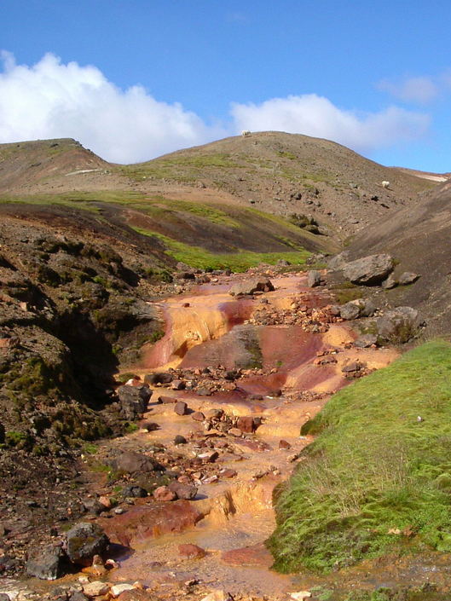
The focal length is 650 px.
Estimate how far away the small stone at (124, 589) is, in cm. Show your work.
Endpoints: (109, 593), (137, 582)
Actual size: about 38.4 cm
Apparent size = sqrt((137 - 109)^2 + (593 - 582)^2) = 30 px
Depth = focal length * actual size / apparent size = 650 * 38.4 / 30 = 832.0 cm
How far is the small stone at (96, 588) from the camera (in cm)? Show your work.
Endpoints: (83, 590), (110, 586)
Actual size: about 35.1 cm
Apparent size = sqrt((110 - 83)^2 + (590 - 586)^2) = 27 px
Depth = focal length * actual size / apparent size = 650 * 35.1 / 27 = 845.0 cm
